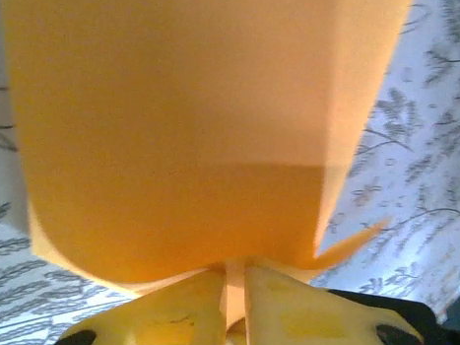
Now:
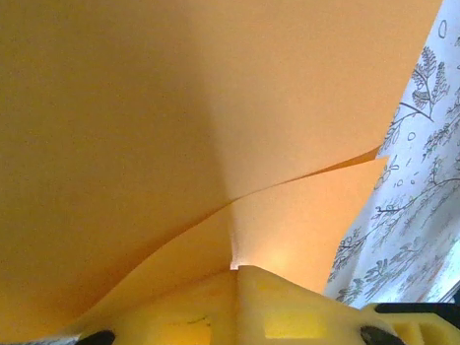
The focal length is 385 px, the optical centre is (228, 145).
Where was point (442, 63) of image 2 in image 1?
[412, 102]
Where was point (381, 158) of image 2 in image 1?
[360, 177]
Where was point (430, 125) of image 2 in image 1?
[410, 154]
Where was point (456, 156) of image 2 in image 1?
[446, 186]
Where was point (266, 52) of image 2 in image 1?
[250, 87]
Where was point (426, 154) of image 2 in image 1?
[409, 180]
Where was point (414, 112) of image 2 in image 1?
[389, 141]
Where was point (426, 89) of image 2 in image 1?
[399, 122]
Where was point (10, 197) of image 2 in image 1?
[79, 169]
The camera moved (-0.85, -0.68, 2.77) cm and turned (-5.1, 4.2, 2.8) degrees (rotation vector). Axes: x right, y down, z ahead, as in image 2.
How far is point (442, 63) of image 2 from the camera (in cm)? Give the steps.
Match in image 1: (412, 102)
Lens distortion: small
Without the rotation = (412, 102) rotated by (5.1, -4.2, -2.8) degrees = (378, 61)
Parallax in x = 378 - 442 = -64 px
Pixels from centre = 378 - 228 = 150 px
Depth = (focal length · move right - pixels from centre · move ahead) / parallax = (385 · (-0.85) - 150 · 2.77) / (-64) = (-327.25 - 415.5) / (-64) = -742.75 / (-64) = 11.6 cm
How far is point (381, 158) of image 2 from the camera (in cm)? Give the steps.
Match in image 1: (360, 177)
Lens distortion: small
Without the rotation = (360, 177) rotated by (5.1, -4.2, -2.8) degrees = (329, 137)
Parallax in x = 329 - 381 = -52 px
Pixels from centre = 329 - 228 = 101 px
Depth = (focal length · move right - pixels from centre · move ahead) / parallax = (385 · (-0.85) - 101 · 2.77) / (-52) = (-327.25 - 279.77) / (-52) = -607.02 / (-52) = 11.7 cm
